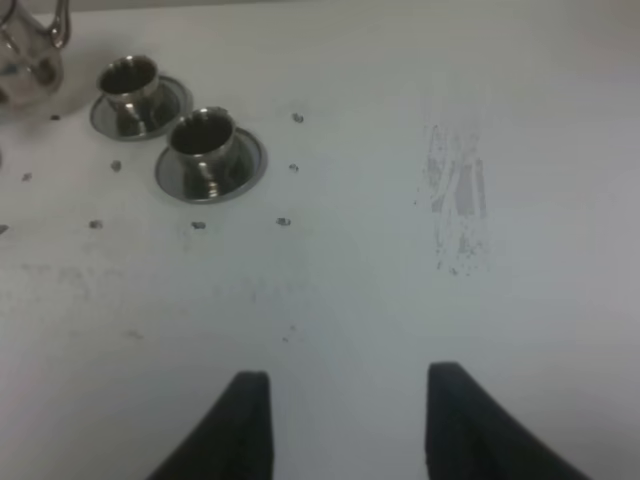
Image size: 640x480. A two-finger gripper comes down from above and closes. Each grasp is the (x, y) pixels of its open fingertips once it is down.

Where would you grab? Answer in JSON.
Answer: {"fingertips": [[96, 113], [178, 86]]}

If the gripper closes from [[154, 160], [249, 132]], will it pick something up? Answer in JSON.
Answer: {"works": true}

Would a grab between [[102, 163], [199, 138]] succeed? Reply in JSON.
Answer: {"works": false, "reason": "finger_hits_object"}

